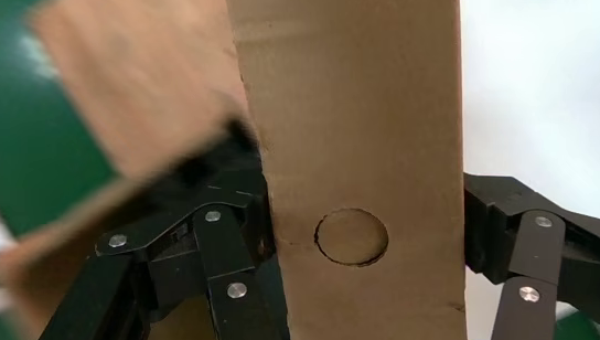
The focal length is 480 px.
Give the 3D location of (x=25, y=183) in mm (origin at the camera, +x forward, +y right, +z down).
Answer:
(633, -353, 17)

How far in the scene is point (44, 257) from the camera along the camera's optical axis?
0.47 m

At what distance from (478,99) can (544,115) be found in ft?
0.24

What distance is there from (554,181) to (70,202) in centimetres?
59.3

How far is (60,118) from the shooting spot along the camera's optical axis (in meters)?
0.60

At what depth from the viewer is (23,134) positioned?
612mm

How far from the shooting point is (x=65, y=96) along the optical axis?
58.8cm

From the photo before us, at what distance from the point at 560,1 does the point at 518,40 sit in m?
0.06

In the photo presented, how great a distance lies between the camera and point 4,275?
0.43m

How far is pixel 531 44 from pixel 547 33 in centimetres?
2.0

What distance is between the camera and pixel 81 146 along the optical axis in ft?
1.99

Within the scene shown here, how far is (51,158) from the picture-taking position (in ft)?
2.02

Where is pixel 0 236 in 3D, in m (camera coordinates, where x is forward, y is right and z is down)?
(0.664, -0.402, 0.089)

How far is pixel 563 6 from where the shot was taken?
18.93 inches

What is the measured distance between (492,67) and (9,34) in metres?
0.56

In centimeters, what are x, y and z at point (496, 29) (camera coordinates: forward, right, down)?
(49.7, 21.1, -15.1)

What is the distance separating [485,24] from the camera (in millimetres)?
497
